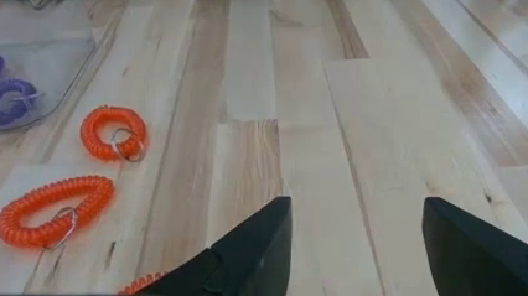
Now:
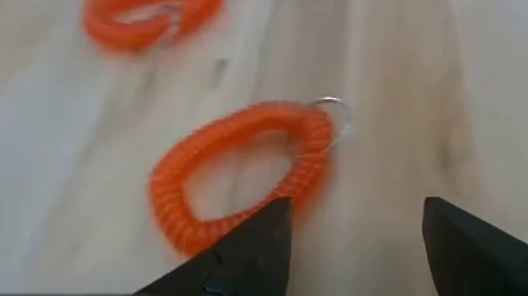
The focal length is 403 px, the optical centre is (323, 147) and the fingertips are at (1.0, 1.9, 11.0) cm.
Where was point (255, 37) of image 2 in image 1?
[139, 220]
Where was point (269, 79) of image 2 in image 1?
[149, 254]
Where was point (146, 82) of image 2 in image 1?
[53, 272]
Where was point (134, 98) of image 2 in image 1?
[43, 286]
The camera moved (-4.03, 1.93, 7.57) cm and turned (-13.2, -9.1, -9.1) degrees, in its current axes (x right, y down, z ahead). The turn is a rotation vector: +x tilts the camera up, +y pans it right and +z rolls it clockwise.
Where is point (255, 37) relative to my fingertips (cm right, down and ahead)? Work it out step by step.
In image 1: (139, 220)
Lens distortion: small
Corrected for the turn = (139, 220) rotated by (13.2, 9.1, 9.1) degrees = (211, 102)
Parallax in y = 102 - 37 = 65 px
Pixels from centre = 102 - 147 = -45 px
Depth = (focal length · move down - pixels from centre · move ahead) / parallax = (403 · 1.93 - (-45) · 7.57) / 65 = (777.79 - (-340.65)) / 65 = 1118.44 / 65 = 17.2 cm
Right of the camera = (x - centre x) · depth / focal length = (255 - 323) · 17.2 / 403 = -2.9 cm
Down from the camera = (y - centre y) · depth / focal length = (37 - 147) · 17.2 / 403 = -4.7 cm
Offset = (right, down, depth) - fingertips = (-2.9, -4.7, 17.2) - (1.0, 1.9, 11.0) = (-3.9, -6.6, 6.2) cm
Is that point where the fingertips would close? no
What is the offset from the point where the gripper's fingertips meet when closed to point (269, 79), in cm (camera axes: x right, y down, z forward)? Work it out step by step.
In image 1: (149, 254)
Lens distortion: small
Corrected for the turn = (149, 254) rotated by (13.2, 9.1, 9.1) degrees = (218, 134)
Parallax in y = 134 - 79 = 55 px
Pixels from centre = 134 - 147 = -13 px
Depth = (focal length · move down - pixels from centre · move ahead) / parallax = (403 · 1.93 - (-13) · 7.57) / 55 = (777.79 - (-98.41)) / 55 = 876.2 / 55 = 15.9 cm
Right of the camera = (x - centre x) · depth / focal length = (269 - 323) · 15.9 / 403 = -2.1 cm
Down from the camera = (y - centre y) · depth / focal length = (79 - 147) · 15.9 / 403 = -2.7 cm
Offset = (right, down, depth) - fingertips = (-2.1, -2.7, 15.9) - (1.0, 1.9, 11.0) = (-3.1, -4.6, 4.9) cm
Is that point where the fingertips would close? no
